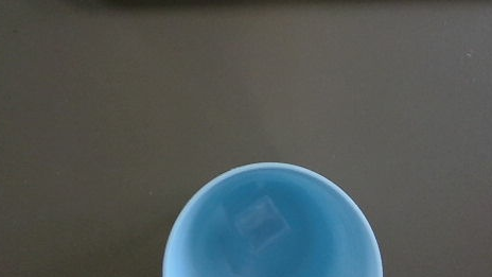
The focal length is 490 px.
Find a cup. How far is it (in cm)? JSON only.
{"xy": [268, 249], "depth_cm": 24.9}
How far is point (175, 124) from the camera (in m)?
0.26
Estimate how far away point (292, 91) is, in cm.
26.4
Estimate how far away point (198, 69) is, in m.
0.27
